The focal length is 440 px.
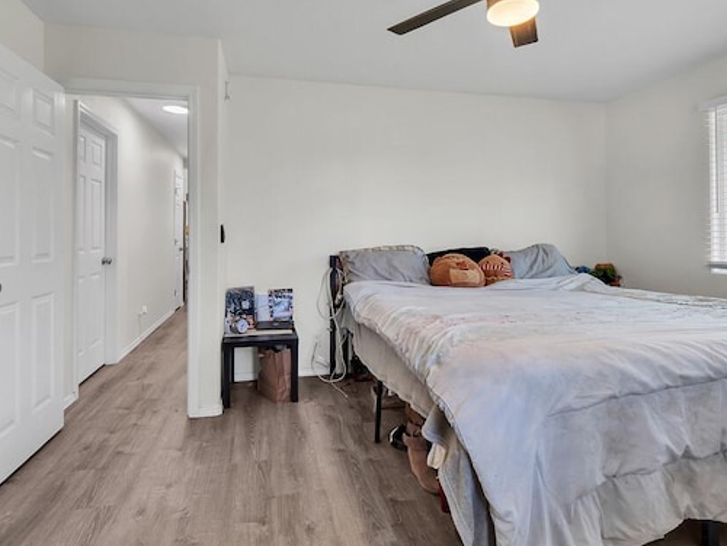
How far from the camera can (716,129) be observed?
10.2ft

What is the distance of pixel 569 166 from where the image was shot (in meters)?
4.05

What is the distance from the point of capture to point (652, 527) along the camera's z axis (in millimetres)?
1405

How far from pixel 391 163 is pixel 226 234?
149 centimetres

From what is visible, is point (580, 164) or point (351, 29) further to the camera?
point (580, 164)

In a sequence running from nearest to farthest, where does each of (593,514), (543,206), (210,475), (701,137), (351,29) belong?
1. (593,514)
2. (210,475)
3. (351,29)
4. (701,137)
5. (543,206)

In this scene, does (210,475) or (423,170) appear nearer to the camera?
(210,475)

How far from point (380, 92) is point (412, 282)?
5.45ft

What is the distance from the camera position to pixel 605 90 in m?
3.71

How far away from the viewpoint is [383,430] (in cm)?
261

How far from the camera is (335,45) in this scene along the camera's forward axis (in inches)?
110

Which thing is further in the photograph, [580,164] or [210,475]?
[580,164]

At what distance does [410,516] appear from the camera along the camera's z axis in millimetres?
1813

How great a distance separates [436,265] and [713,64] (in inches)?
96.4

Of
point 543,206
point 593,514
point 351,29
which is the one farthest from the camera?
point 543,206

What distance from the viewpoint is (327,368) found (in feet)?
12.0

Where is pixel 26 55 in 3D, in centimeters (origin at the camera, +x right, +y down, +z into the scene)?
(-187, -121, 234)

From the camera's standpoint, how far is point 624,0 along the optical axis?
2.26 meters

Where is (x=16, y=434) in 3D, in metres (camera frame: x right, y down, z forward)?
(-1.65, 0.76, 2.13)

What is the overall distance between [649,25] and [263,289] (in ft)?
10.3

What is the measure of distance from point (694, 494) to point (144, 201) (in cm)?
499

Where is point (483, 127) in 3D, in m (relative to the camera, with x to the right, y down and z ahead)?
(1.08, -1.32, 3.85)

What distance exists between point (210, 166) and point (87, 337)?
6.18 feet
